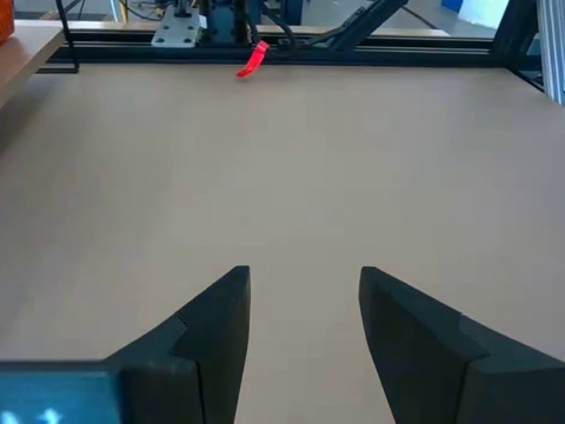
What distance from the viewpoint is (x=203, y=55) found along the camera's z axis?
453mm

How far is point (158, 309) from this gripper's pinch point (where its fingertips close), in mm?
104

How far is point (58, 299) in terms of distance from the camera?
0.184 m

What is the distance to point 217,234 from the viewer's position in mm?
229

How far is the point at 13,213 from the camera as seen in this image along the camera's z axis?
0.231 m

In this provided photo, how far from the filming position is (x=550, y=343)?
0.603ft

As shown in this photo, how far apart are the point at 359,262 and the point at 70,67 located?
0.406 meters

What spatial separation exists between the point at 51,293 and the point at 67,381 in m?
0.183

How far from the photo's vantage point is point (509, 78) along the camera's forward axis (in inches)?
19.37

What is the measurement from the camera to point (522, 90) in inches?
18.07

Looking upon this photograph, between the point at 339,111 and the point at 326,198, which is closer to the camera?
the point at 326,198

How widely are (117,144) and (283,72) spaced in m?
0.234

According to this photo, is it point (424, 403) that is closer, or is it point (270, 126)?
point (424, 403)

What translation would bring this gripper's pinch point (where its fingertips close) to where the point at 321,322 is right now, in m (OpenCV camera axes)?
(0.012, 0.033, 0.075)

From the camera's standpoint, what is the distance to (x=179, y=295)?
0.192 m

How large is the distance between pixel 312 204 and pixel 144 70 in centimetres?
30.5

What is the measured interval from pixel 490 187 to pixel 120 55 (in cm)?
41.7

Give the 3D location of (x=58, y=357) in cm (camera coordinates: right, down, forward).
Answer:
(-9.7, 6.3, 16.0)

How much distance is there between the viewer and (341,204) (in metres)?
0.261

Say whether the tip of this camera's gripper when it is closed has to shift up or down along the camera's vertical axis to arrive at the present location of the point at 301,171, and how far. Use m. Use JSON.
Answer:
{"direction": "up", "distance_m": 0.051}

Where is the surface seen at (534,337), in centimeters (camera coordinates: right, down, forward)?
(12.2, 6.1, 18.6)

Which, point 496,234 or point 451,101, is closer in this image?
point 496,234

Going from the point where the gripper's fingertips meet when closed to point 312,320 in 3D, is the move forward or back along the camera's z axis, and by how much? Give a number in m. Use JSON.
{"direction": "forward", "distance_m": 0.075}

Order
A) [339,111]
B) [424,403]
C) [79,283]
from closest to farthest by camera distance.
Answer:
[424,403] < [79,283] < [339,111]

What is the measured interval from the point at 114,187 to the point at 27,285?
9.0cm

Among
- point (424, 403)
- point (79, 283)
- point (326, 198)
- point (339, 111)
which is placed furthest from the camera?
point (339, 111)

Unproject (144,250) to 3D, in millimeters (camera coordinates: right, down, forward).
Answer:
(-79, 22, 214)
